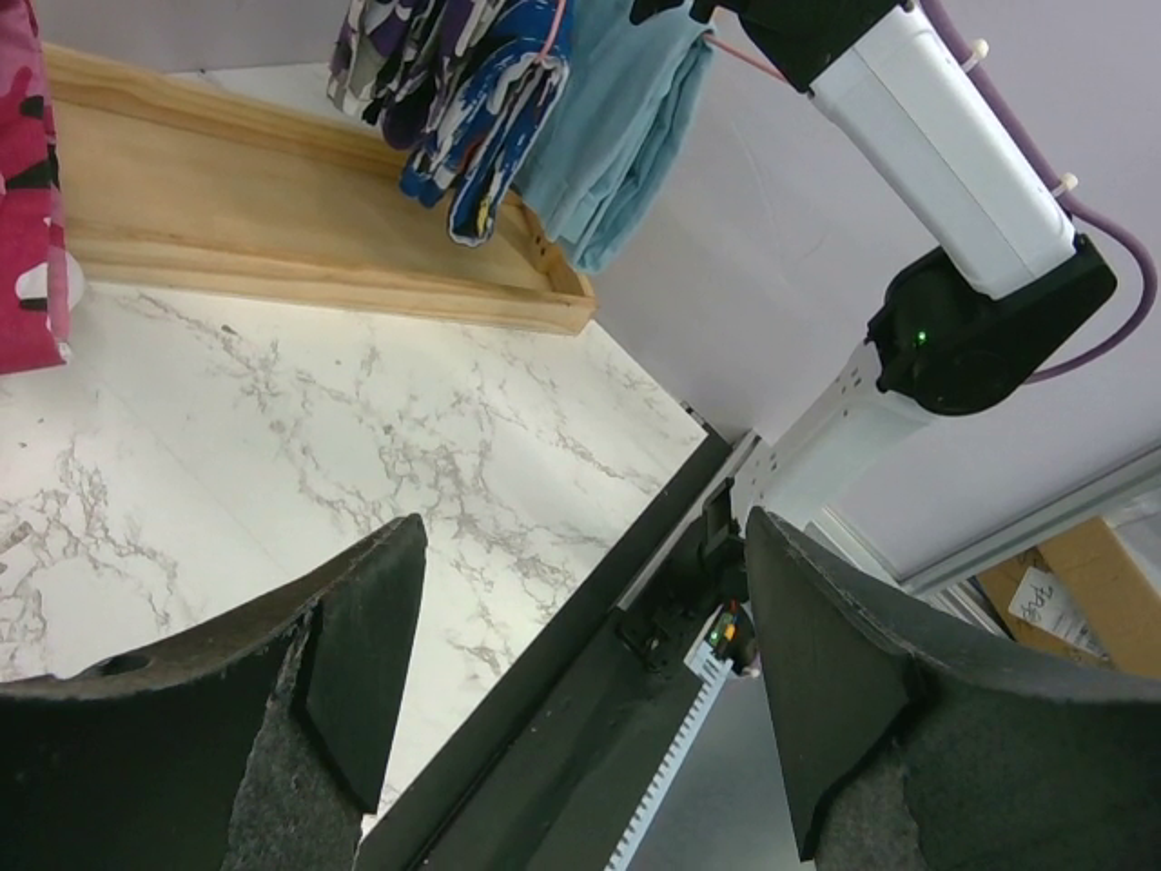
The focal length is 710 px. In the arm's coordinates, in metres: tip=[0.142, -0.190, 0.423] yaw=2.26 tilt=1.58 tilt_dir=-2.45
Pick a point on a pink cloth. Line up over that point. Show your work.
Pink cloth: pixel (33, 271)
Where the gripper would land: (256, 858)
Gap right in the image ~ -0.218 m
Gap up in the image ~ 0.250 m
Image right, in the arm's axes = (cos(yaw), sin(yaw)) = (cos(2.26), sin(2.26)) = (-0.636, 0.772)
Image up, in the arm's axes = (-sin(yaw), cos(yaw)) = (-0.772, -0.636)
Move = gap right * image right + gap up * image up = -0.218 * (-0.636, 0.772) + 0.250 * (-0.772, -0.636) = (-0.054, -0.327) m
Target = tip + move = (0.142, -0.190) + (-0.054, -0.327) = (0.088, -0.517) m
Distance to move = sqrt((-0.054)**2 + (-0.327)**2) = 0.331 m
Lined up before the move (within 0.02 m)? 0.331 >= 0.02, so no
